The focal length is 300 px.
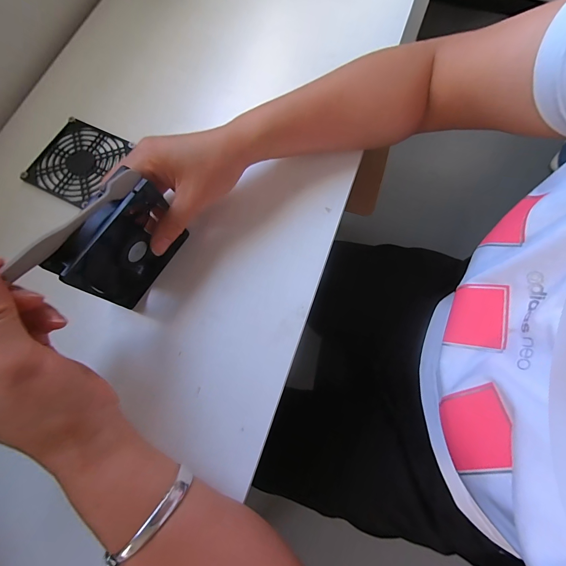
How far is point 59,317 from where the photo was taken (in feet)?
0.624

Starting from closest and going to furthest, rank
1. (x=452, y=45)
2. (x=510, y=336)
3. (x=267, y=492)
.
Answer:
(x=510, y=336) → (x=452, y=45) → (x=267, y=492)

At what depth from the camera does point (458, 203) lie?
0.626 m

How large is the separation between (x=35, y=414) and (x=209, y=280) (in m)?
0.162

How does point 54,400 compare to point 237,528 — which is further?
point 237,528

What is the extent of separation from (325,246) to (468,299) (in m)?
0.135

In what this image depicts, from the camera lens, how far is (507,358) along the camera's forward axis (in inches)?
9.19

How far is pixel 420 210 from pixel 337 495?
0.574m

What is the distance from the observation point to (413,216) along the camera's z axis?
2.276ft

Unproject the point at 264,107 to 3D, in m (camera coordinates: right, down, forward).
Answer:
(-0.016, -0.156, 0.270)

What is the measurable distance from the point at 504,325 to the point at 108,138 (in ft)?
1.416

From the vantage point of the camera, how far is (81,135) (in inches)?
13.32

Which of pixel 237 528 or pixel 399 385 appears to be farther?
pixel 399 385

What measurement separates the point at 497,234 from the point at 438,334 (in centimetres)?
15.5

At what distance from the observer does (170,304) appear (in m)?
0.287

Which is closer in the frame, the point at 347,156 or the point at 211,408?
the point at 211,408

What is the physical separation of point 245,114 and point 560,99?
0.779ft

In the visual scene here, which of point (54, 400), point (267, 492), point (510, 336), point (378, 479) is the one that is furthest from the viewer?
point (267, 492)

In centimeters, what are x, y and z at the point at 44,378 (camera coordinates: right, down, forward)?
(-13.0, 5.2, 16.5)

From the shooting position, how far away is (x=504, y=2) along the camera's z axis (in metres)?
1.473

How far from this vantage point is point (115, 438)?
0.621ft

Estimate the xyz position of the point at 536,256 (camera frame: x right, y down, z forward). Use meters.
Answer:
(0.185, -0.019, 0.221)

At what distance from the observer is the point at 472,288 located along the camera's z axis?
26.2 cm
